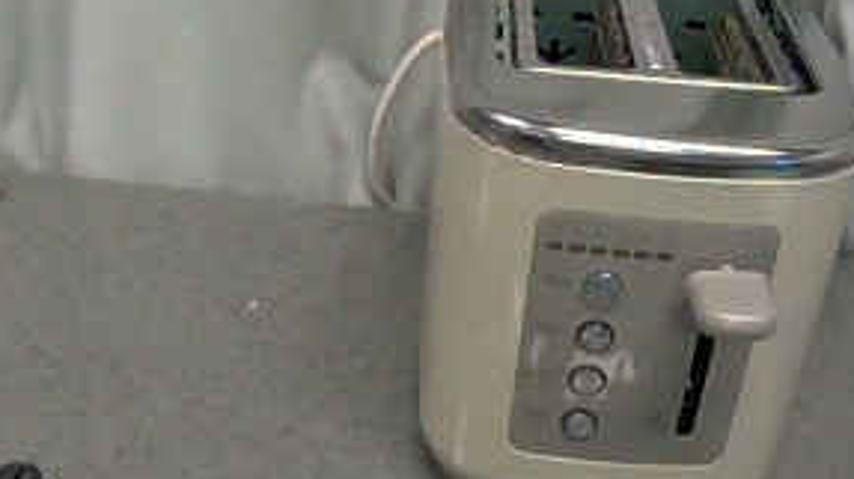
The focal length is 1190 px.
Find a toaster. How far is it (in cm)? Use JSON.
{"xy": [653, 132], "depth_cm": 39.4}
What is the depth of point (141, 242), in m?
0.652
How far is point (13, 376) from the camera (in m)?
0.554
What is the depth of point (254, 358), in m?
0.569
